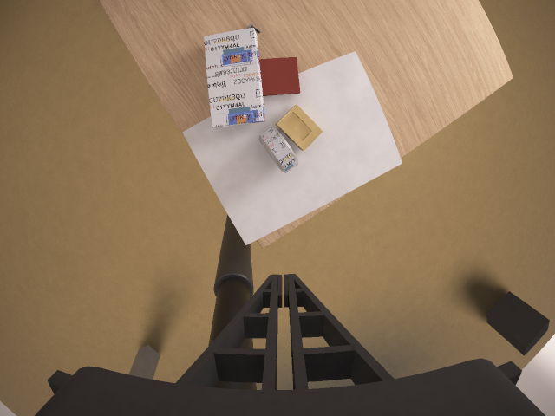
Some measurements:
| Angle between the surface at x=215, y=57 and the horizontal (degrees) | 10° |
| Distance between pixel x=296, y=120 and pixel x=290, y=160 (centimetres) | 9.6 centimeters |
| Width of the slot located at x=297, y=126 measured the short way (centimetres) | 2.7 centimeters |
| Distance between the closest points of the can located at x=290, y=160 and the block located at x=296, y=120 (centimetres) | 1.0 centimeters |
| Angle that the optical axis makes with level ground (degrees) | 73° |
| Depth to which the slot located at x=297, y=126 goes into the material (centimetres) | 0.6 centimeters |
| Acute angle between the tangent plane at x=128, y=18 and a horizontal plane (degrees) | 0° |
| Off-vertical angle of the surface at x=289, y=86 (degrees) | 90° |
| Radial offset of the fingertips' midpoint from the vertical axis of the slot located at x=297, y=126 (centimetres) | 12.5 centimeters |
